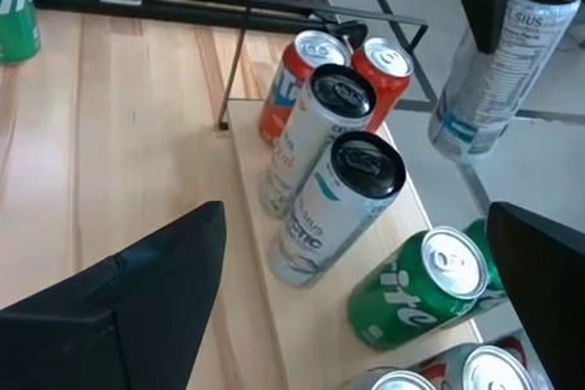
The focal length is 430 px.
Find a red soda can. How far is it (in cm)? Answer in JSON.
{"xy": [314, 50], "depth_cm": 38.7}
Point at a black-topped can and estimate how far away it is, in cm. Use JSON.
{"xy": [355, 180], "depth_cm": 26.6}
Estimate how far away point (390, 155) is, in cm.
28.9
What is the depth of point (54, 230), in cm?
37.2
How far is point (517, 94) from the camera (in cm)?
28.6
